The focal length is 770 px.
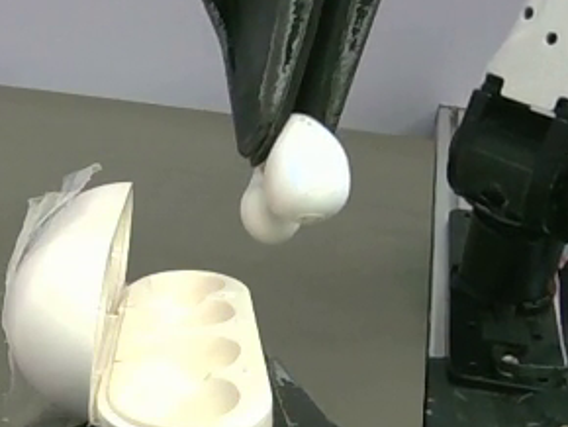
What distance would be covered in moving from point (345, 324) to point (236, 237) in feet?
0.410

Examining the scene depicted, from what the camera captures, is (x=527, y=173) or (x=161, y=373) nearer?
(x=161, y=373)

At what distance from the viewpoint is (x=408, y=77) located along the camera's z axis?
2.694 feet

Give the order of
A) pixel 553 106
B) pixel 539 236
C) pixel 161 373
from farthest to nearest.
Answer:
pixel 539 236 > pixel 553 106 > pixel 161 373

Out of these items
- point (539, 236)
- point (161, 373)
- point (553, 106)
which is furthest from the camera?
point (539, 236)

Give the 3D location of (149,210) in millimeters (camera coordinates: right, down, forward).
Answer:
(-112, -2, 628)

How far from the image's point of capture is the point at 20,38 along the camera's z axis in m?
0.857

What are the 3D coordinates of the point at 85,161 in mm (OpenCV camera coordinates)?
(-182, -47, 689)

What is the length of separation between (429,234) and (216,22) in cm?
48.4

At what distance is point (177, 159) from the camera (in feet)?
2.316

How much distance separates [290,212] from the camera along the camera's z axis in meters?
0.139

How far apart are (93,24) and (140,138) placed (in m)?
0.181

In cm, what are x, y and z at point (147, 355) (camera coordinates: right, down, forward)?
(-2.0, 2.1, 10.8)

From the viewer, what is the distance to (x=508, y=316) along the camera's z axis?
527 millimetres

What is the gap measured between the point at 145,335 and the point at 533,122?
395mm

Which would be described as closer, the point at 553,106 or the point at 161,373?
the point at 161,373

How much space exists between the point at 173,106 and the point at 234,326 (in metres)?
0.772

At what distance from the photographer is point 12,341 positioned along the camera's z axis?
95mm

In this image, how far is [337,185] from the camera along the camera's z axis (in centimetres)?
14.1

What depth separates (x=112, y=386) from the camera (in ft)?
0.327

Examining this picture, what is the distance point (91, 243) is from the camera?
0.108 metres

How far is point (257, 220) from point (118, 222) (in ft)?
0.109
